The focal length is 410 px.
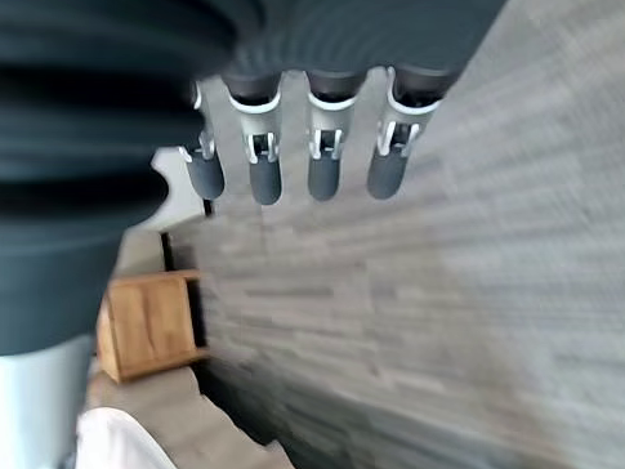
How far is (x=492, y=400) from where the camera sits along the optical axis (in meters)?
0.744

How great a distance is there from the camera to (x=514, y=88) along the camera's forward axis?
0.671 metres

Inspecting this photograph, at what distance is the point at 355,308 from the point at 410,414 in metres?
0.256

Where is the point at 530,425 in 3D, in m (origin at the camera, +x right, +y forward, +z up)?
(0.363, 0.700, -0.322)

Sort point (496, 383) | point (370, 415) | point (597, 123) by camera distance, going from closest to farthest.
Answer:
point (597, 123), point (496, 383), point (370, 415)

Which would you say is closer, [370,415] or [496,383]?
[496,383]

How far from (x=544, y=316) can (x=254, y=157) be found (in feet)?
2.164

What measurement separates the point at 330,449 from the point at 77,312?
3.810 ft

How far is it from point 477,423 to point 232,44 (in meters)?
0.862

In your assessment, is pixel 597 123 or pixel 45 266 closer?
pixel 45 266

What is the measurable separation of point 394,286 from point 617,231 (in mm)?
383

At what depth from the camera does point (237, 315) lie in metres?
1.371

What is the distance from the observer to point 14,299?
0.211 ft

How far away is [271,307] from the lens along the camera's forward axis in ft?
4.002

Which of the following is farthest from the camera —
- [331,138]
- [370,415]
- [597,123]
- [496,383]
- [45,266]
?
[370,415]

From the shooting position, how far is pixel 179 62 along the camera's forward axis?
0.061 metres

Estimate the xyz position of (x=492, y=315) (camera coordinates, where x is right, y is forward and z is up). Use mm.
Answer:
(309, 730, -141)

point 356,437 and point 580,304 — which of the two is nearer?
point 580,304

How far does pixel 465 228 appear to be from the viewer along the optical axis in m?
0.750

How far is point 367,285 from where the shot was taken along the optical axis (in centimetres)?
93.0

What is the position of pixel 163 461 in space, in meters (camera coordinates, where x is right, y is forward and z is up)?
(-0.351, 0.896, -0.537)

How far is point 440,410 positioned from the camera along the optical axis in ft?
2.712

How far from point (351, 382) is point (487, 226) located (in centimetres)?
50.8
